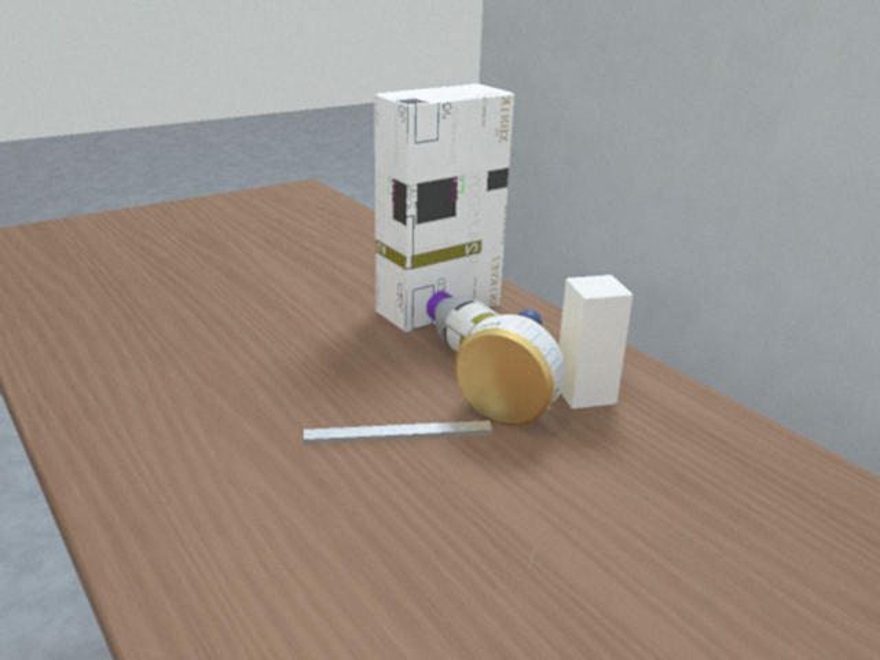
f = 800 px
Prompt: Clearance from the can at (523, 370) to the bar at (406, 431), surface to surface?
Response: 0.5 cm.

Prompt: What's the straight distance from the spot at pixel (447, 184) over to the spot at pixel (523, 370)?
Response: 22.1 cm.

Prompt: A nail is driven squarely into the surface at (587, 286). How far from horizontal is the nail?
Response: 89°.

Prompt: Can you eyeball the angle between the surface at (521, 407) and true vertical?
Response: 0°.

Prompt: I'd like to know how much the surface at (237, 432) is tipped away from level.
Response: 0°.

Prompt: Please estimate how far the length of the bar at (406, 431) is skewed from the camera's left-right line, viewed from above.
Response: 7°.

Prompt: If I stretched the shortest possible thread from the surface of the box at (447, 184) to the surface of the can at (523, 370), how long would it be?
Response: 12.7 cm.

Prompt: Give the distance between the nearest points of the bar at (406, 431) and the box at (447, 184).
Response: 17.0 cm.

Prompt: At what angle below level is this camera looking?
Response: 27°.

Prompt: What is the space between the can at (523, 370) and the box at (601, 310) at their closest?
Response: 2.0 cm.

